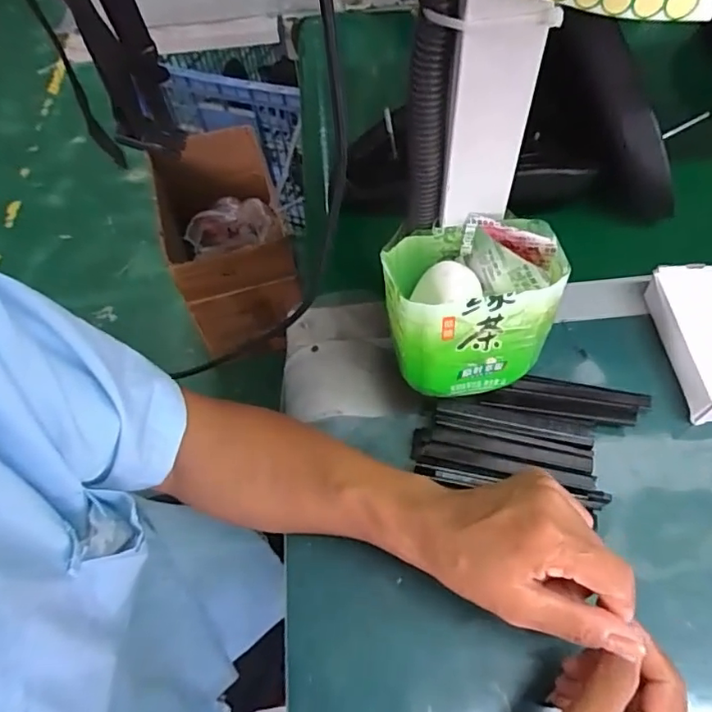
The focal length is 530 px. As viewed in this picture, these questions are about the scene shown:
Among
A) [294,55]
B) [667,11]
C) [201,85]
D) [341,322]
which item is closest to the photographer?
[667,11]

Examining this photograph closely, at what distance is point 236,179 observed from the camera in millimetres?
1329

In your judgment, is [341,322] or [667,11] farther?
[341,322]

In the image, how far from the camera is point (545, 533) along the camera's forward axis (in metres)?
0.26

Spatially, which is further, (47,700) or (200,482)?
(200,482)

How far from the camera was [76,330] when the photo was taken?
30.8cm

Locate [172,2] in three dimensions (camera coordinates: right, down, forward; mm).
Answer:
(-282, -544, 819)

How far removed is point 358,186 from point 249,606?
0.41 metres

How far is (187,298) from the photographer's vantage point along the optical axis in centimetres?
111.6

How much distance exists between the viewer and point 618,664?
0.851ft

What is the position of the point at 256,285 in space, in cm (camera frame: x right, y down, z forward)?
(-21.3, -15.1, 113.7)

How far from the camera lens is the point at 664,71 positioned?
693 millimetres

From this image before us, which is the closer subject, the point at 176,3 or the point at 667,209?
the point at 667,209

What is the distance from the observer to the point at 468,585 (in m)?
0.28

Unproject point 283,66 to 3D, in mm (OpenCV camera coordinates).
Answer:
(-300, -1194, 2202)

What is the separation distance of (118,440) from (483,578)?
0.720 feet

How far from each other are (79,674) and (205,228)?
1.17 meters

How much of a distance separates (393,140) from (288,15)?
386 mm

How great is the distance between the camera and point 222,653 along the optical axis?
0.46 meters

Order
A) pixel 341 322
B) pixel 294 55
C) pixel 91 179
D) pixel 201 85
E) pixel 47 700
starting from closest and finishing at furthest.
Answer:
pixel 47 700
pixel 341 322
pixel 294 55
pixel 201 85
pixel 91 179

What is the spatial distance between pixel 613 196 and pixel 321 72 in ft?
1.60

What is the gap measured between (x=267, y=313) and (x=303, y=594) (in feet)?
3.00

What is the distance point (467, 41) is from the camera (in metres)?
0.25
